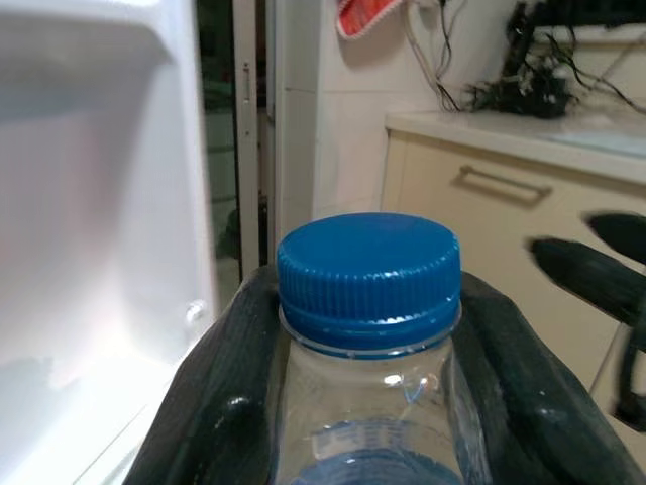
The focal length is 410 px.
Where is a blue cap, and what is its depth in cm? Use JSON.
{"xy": [368, 282], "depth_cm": 5.8}
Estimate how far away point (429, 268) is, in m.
0.060
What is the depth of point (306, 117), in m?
0.894
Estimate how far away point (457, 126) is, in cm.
88.5
